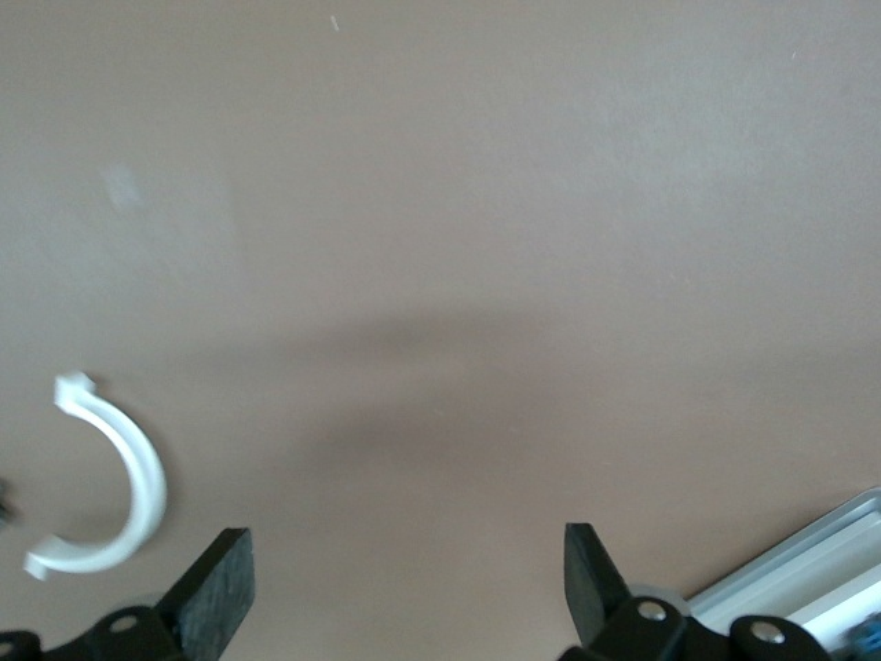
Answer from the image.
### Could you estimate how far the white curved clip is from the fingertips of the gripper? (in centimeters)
41.8 centimeters

